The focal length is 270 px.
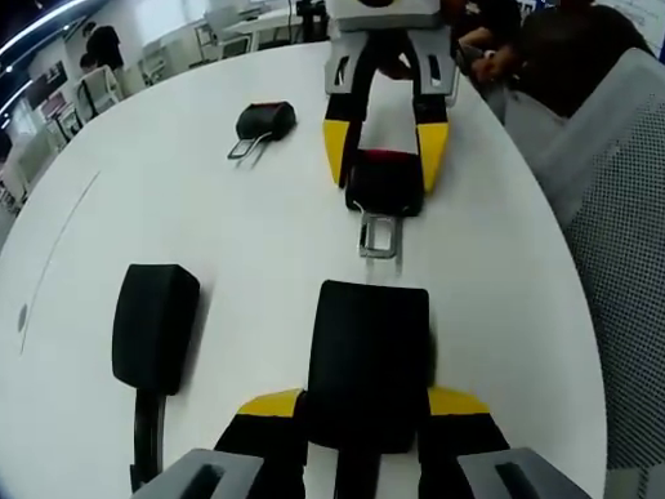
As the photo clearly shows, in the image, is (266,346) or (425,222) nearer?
(266,346)

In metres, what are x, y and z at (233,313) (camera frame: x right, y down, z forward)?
(-0.057, 0.036, 0.147)

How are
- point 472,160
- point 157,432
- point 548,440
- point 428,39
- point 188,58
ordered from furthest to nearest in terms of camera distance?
point 188,58, point 472,160, point 428,39, point 157,432, point 548,440

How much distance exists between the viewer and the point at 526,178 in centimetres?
18.7

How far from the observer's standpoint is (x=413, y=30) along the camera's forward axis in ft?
0.483

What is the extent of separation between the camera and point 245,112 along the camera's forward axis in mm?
233

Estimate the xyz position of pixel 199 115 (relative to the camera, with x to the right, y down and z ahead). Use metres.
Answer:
(-0.186, -0.183, 0.310)

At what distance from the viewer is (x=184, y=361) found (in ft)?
0.433

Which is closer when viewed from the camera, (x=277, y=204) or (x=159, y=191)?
(x=277, y=204)

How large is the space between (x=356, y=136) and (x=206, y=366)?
18.2cm

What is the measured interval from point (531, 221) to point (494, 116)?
0.164 meters

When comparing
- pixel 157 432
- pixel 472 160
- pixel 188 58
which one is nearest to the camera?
pixel 157 432

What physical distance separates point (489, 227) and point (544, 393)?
114 mm

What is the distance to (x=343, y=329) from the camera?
0.343ft

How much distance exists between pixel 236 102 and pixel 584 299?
423 millimetres

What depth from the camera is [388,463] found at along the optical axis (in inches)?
3.76

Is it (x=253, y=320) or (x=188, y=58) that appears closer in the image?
(x=253, y=320)

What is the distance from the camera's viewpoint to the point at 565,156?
0.565 ft

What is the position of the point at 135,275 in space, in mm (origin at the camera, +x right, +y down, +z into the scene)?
(-116, 14, 129)

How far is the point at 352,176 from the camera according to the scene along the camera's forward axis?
173 mm

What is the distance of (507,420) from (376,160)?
17.4 centimetres

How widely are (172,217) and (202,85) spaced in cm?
35.6

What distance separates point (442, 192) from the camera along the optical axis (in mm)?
182
